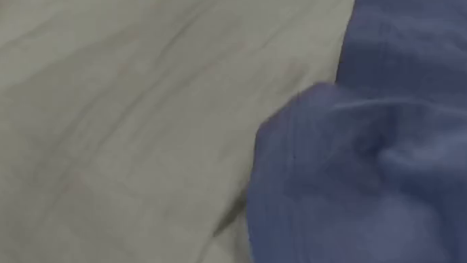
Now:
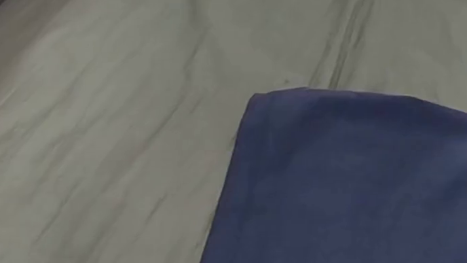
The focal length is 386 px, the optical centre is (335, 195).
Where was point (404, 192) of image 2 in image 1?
out of view
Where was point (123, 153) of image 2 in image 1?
out of view
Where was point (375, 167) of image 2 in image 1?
out of view
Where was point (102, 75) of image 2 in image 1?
out of view
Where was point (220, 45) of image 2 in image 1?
out of view
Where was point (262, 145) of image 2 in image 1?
out of view
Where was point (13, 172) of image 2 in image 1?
out of view
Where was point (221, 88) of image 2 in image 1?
out of view
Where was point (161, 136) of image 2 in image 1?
out of view
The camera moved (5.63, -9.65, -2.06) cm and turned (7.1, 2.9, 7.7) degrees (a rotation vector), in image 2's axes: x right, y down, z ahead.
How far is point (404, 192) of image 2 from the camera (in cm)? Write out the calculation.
Same point in image 1: out of view, so can't triangulate
Depth ≈ 22.7 cm
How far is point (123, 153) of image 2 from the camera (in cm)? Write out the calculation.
Same point in image 1: out of view, so can't triangulate
Depth ≈ 23.8 cm
